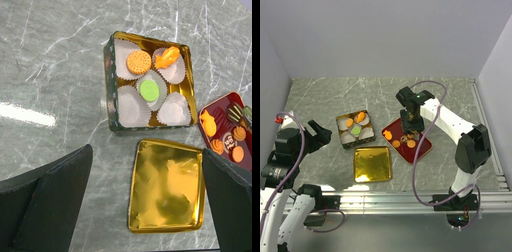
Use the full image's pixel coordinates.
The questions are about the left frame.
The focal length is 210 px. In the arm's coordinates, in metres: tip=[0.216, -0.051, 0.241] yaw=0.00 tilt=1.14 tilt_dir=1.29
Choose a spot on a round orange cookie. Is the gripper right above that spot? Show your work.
Round orange cookie: pixel (138, 62)
Going straight down, the gripper lands at: (80, 157)
Error right in the image ≈ 0.089 m
Error up in the image ≈ 0.184 m
Image right, in the arm's axes = (cos(yaw), sin(yaw)) = (cos(0.00), sin(0.00)) = (1.000, 0.000)
Image up, in the arm's axes = (-sin(yaw), cos(yaw)) = (0.000, 1.000)
Move = error right * image right + error up * image up = 0.089 * (1.000, 0.000) + 0.184 * (0.000, 1.000) = (0.089, 0.184) m
New position = tip + move = (0.216, -0.051) + (0.089, 0.184) = (0.305, 0.133) m
Length of the move = sqrt(0.089^2 + 0.184^2) = 0.204 m
Lined up (within 0.02 m)? 0.204 >= 0.02, so no
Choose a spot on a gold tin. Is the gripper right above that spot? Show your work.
Gold tin: pixel (109, 99)
Going straight down, the gripper lands at: (80, 157)
Error right in the image ≈ 0.039 m
Error up in the image ≈ 0.102 m
Image right, in the arm's axes = (cos(yaw), sin(yaw)) = (cos(0.00), sin(0.00)) = (1.000, 0.000)
Image up, in the arm's axes = (-sin(yaw), cos(yaw)) = (0.000, 1.000)
Move = error right * image right + error up * image up = 0.039 * (1.000, 0.000) + 0.102 * (0.000, 1.000) = (0.039, 0.102) m
New position = tip + move = (0.216, -0.051) + (0.039, 0.102) = (0.255, 0.051) m
Length of the move = sqrt(0.039^2 + 0.102^2) = 0.109 m
Lined up (within 0.02 m)? 0.109 >= 0.02, so no
